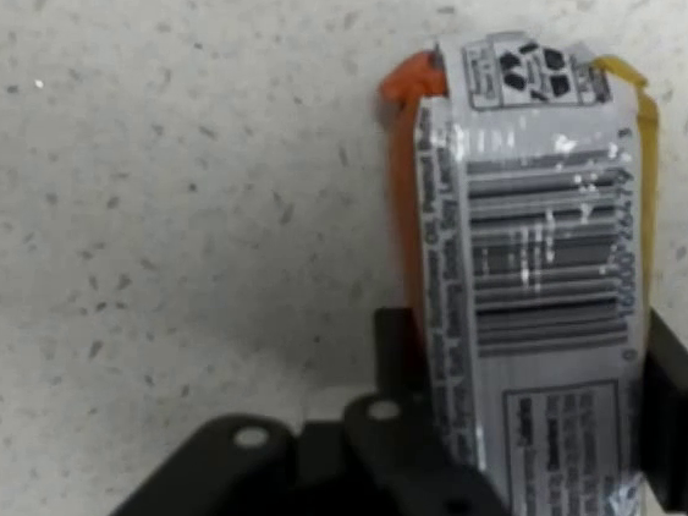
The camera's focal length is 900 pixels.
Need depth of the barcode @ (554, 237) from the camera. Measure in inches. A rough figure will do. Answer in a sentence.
Measured from the camera, the barcode @ (554, 237) is 6 in away.
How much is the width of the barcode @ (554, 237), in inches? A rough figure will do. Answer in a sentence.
The true width of the barcode @ (554, 237) is 1 in.
